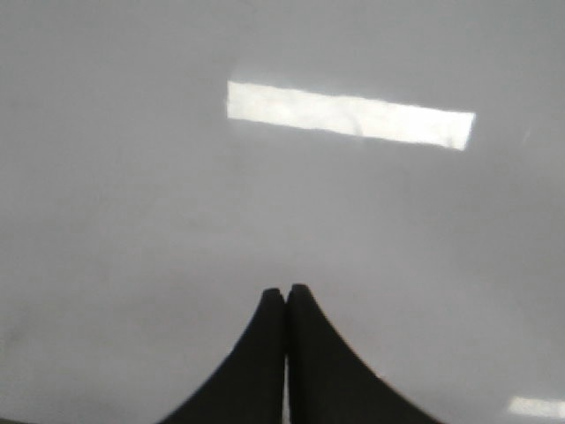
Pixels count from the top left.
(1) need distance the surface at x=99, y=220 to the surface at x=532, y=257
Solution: They're about 195 mm apart.
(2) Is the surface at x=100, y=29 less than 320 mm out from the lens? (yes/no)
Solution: yes
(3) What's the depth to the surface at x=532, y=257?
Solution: Around 192 mm.
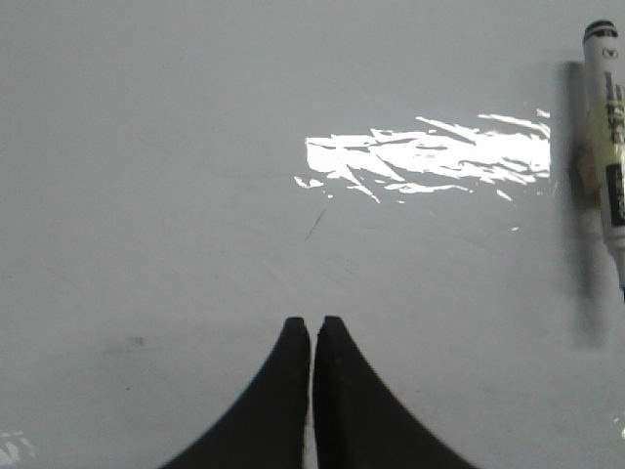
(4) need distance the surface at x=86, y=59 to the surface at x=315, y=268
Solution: They're about 151 mm apart.
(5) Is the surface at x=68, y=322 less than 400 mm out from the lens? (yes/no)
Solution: yes
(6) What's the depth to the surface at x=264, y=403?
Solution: Around 77 mm.
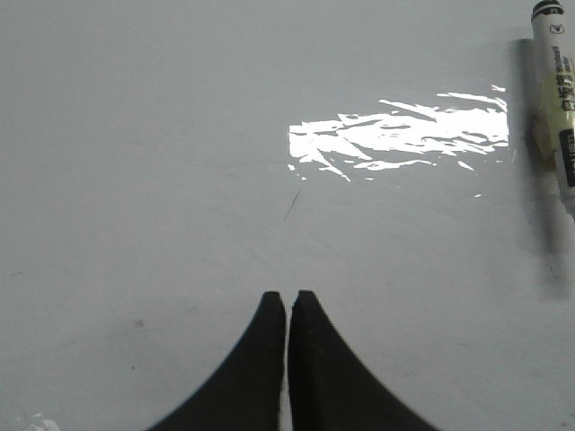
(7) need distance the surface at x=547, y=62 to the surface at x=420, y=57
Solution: They're about 61 mm apart.
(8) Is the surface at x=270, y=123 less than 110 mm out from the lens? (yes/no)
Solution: no
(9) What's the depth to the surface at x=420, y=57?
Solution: Around 247 mm.
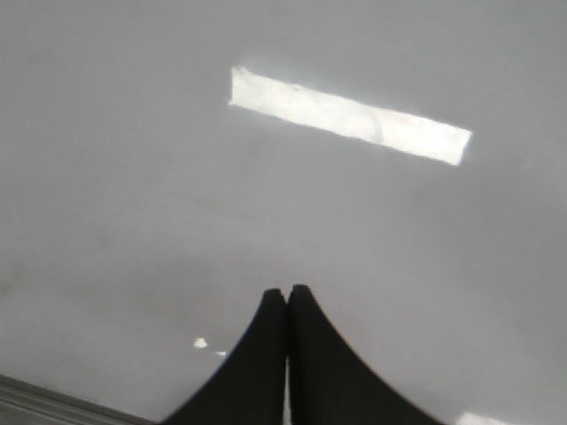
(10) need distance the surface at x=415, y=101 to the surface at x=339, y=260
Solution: They're about 87 mm apart.
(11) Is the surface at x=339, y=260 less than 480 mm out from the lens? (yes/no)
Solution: yes
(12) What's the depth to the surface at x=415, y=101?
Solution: Around 211 mm.
